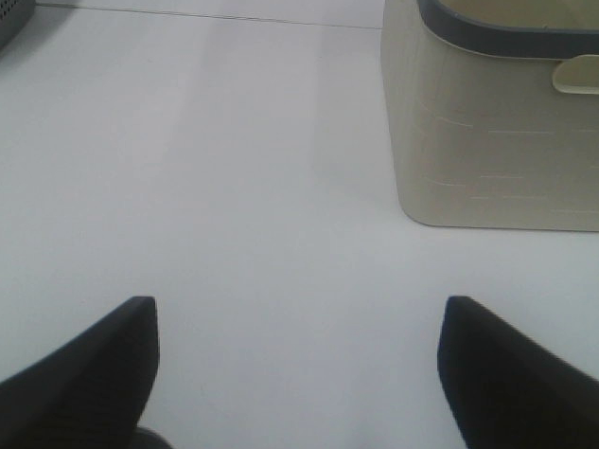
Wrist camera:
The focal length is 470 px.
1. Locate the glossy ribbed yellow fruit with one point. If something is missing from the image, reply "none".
none
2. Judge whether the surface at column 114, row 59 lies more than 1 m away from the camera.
no
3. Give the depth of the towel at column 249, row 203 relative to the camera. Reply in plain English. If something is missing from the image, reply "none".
none
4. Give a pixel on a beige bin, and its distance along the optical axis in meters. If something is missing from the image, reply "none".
column 497, row 128, 0.34 m
